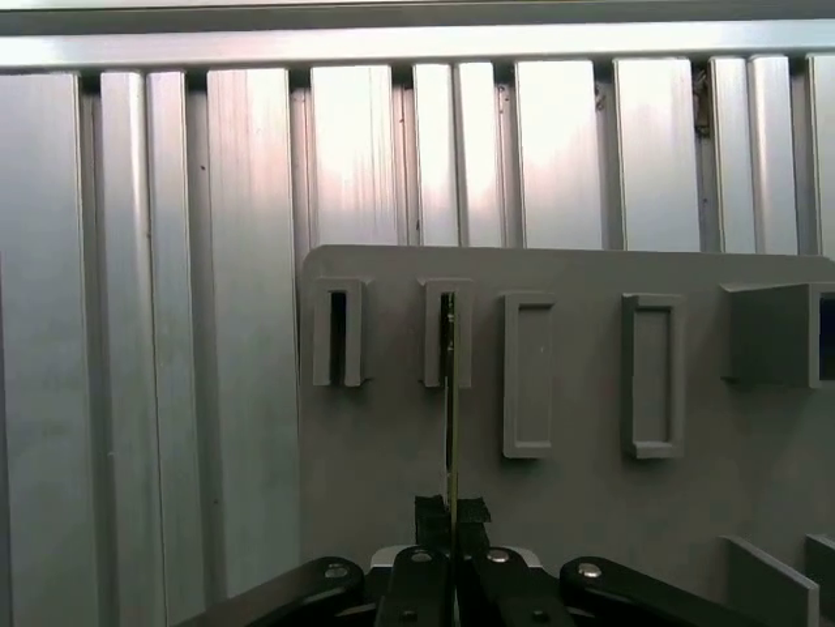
Input: I'm curious how wide the small grey block at pixel (654,382) is. [m] Tell me briefly.
Output: Best guess: 0.021 m.
Input: camera to the small grey block at pixel (654,382) distance pls
[m] Tell me briefly.
Output: Maybe 0.184 m.
Input: Figure out the length of the small grey block at pixel (654,382). [m] Tell me briefly.
Output: Estimated 0.058 m.
